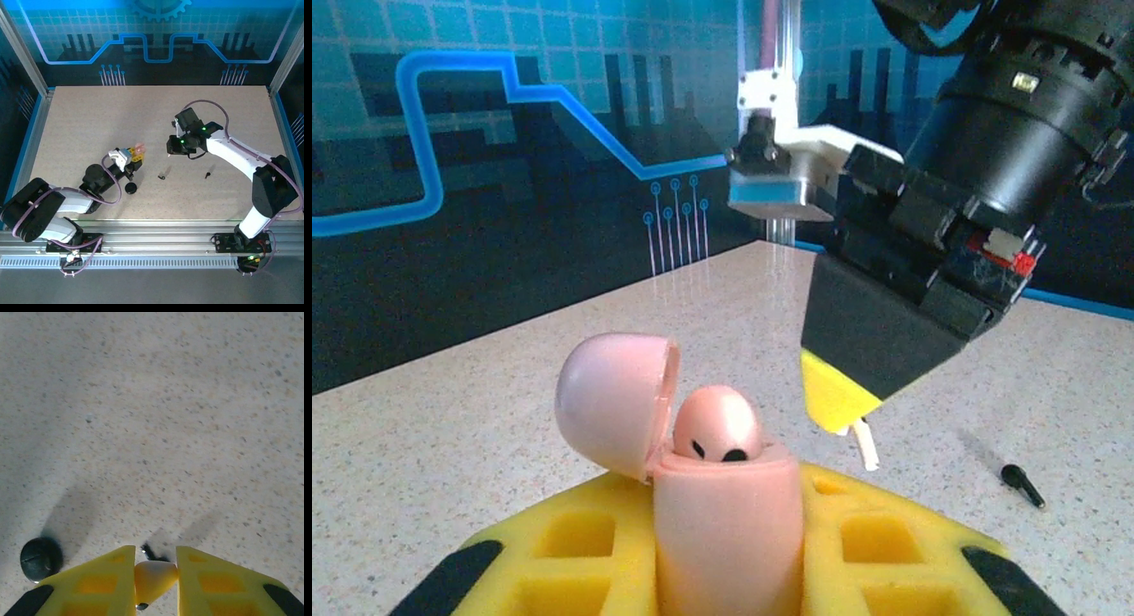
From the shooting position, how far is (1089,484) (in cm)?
32.8

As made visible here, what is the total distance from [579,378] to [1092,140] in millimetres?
175

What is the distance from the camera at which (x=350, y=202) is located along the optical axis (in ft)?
1.497

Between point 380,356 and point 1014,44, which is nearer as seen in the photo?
point 1014,44

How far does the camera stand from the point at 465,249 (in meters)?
0.538

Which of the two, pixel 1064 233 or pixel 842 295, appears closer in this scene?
pixel 842 295

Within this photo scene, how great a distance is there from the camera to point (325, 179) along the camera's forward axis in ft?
1.439

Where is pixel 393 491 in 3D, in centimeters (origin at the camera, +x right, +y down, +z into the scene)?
(-23.0, 12.8, 34.6)

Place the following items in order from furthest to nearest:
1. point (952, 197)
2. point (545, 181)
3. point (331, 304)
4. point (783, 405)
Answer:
1. point (545, 181)
2. point (331, 304)
3. point (783, 405)
4. point (952, 197)

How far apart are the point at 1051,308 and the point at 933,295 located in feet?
1.728

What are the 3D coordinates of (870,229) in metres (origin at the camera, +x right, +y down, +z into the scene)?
(0.053, -0.028, 0.179)

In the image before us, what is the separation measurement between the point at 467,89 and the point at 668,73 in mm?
272

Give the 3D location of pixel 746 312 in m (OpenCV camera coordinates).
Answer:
(0.027, 0.006, 0.605)

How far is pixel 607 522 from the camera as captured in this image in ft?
0.218

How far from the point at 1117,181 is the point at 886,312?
58.0 centimetres

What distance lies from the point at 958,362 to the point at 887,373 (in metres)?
0.353

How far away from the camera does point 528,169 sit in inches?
22.39

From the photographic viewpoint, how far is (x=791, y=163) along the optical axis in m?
0.208

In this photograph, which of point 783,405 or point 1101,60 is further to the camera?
point 783,405

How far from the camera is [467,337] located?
561 mm

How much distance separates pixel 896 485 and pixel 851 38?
65.1cm

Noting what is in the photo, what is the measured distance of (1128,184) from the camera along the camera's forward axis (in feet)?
1.840

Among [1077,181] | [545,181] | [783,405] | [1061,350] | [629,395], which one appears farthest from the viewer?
[545,181]
